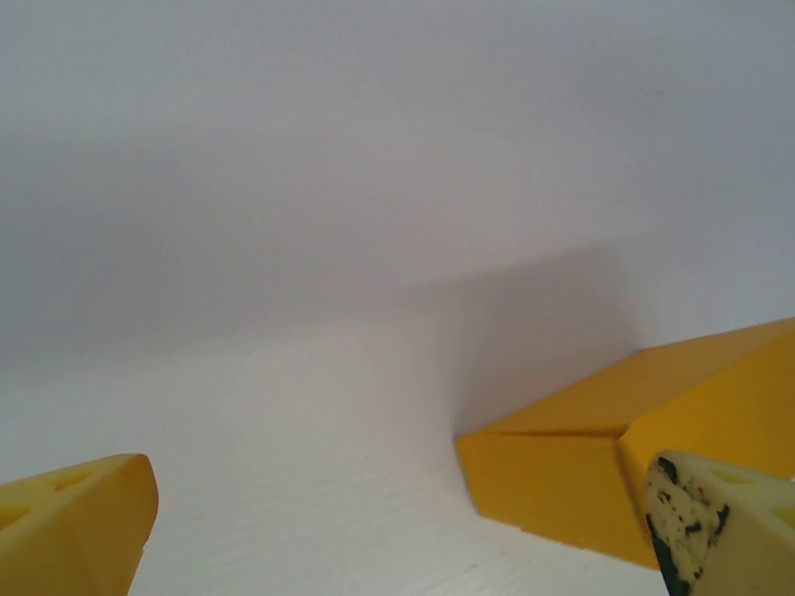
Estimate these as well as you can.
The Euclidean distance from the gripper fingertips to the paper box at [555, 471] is 0.108 m.
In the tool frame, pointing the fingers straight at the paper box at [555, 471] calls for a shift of 0.057 m right and 0.065 m down.
